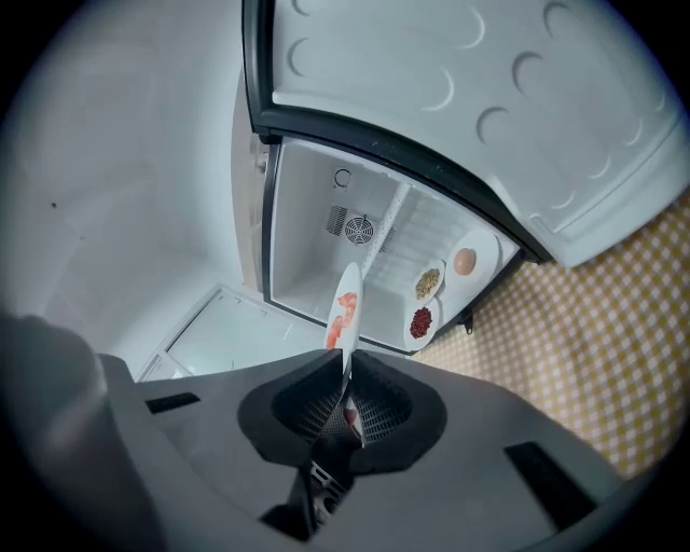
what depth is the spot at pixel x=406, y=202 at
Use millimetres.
That's 394 millimetres.

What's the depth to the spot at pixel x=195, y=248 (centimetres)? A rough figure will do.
Looks like 174 centimetres.

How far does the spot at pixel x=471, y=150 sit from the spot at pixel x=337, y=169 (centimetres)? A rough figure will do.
About 34 centimetres apart.

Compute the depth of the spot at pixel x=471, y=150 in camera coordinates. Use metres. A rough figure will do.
Roughly 0.10 metres.

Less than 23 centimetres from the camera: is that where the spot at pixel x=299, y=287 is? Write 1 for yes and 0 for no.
0

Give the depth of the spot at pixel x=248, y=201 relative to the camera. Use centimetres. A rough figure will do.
It's 132 centimetres away.

